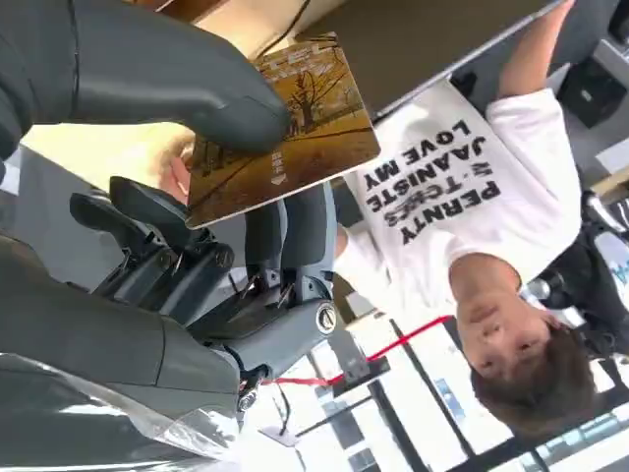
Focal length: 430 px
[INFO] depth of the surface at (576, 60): 2.71 m
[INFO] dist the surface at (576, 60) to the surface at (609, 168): 0.79 m
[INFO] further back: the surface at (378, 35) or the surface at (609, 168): The surface at (609, 168)
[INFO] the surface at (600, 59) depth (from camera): 2.65 m
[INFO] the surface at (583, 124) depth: 2.76 m
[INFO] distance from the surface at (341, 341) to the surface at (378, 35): 3.25 m
